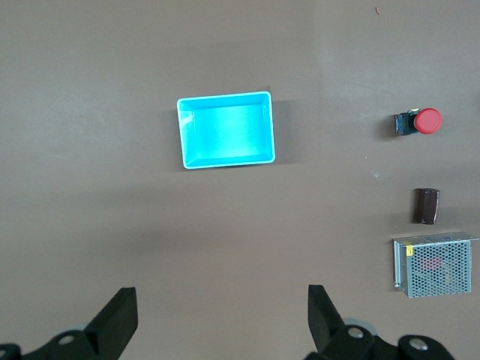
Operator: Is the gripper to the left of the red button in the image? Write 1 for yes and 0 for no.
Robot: 1
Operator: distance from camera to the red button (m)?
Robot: 0.431
